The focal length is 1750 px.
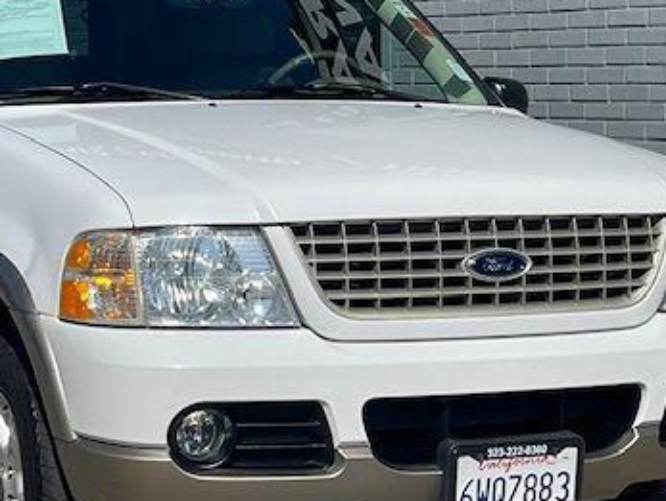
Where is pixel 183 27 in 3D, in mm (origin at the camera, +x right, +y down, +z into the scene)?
(-466, -692, 5467)

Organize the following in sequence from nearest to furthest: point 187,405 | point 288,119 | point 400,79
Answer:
point 187,405
point 288,119
point 400,79

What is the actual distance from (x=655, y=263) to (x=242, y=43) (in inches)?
65.3

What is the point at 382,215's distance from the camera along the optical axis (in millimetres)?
4101

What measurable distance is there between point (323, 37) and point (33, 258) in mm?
1779

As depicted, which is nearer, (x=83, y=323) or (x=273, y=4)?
(x=83, y=323)

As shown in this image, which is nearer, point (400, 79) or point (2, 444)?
point (2, 444)

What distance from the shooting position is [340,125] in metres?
4.86

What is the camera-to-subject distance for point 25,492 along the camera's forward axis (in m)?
4.29

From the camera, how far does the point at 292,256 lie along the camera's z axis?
4.03 m

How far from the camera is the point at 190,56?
539cm

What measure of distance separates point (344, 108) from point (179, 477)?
1.60 meters

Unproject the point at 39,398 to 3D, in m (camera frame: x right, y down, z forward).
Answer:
(-0.71, 0.36, 4.23)

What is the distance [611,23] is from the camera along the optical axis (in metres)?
7.96

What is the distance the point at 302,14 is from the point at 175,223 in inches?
74.4

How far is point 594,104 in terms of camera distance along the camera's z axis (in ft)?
26.5

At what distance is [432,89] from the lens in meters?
5.85

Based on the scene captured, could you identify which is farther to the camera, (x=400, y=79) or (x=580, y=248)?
(x=400, y=79)

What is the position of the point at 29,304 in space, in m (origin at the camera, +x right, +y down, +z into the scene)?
(-0.72, 0.13, 4.17)

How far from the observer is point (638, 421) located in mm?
4322

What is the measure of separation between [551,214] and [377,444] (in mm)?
726

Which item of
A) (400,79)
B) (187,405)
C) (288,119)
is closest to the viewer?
(187,405)

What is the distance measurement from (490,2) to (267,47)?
3317mm
